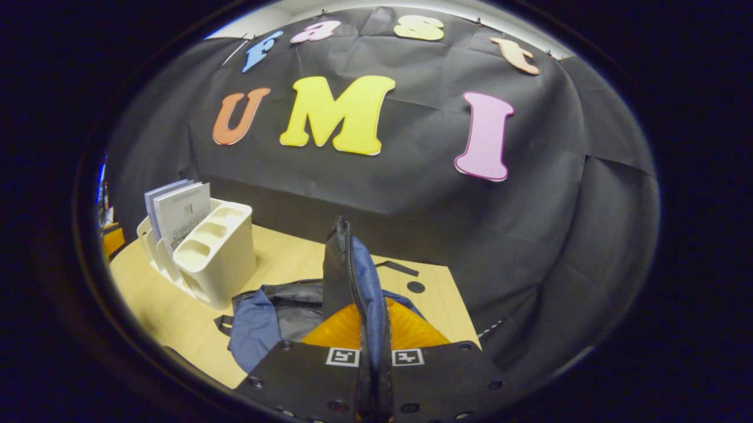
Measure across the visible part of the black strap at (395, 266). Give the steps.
Actual size ≈ 13.3 cm
Edge pixels: (380, 263), (419, 272)
Apparent size = sqrt((419 - 380)^2 + (272 - 263)^2) = 40 px
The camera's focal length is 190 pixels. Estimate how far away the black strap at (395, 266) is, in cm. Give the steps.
Distance = focal length * actual size / apparent size = 190 * 13.3 / 40 = 63.2 cm
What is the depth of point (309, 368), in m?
0.05
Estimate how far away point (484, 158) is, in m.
0.44
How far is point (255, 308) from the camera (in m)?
0.32
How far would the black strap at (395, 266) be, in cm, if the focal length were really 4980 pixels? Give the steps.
Distance = focal length * actual size / apparent size = 4980 * 13.3 / 40 = 1655.8 cm
